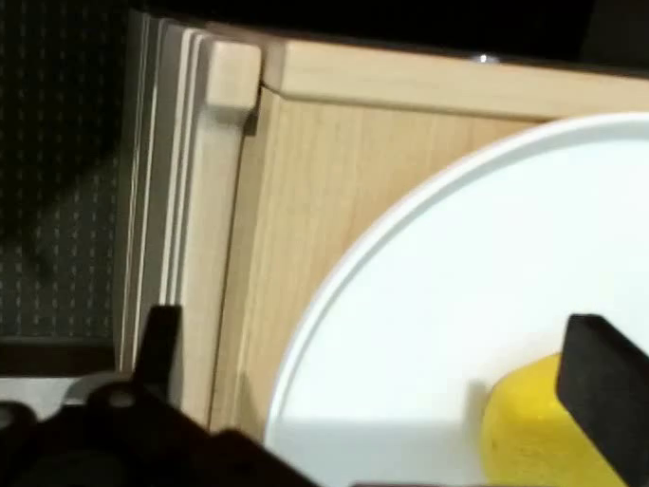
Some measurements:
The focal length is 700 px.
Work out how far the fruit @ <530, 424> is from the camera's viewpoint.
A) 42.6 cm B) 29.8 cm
B)

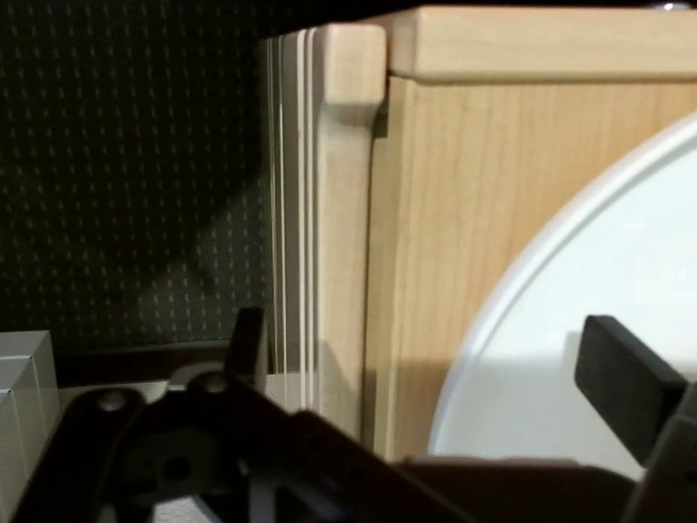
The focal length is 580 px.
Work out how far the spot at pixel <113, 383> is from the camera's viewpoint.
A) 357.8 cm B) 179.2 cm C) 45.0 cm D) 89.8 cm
D)

